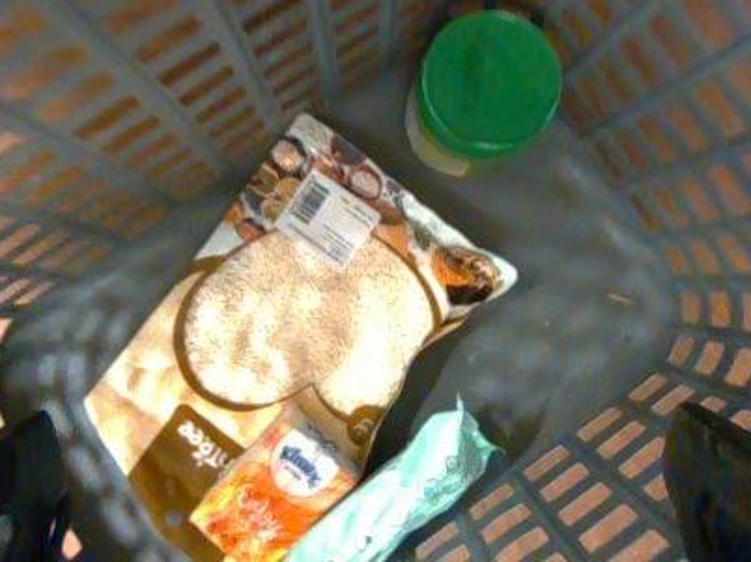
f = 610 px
If the picture loses rows of pixels from its top, does the teal packet @ (423, 480) outlast the grain packet @ (335, 279)?
=> yes
In standard image coordinates, where y grows downward, which of the teal packet @ (423, 480) or the grain packet @ (335, 279) has the smaller y value?
=> the grain packet
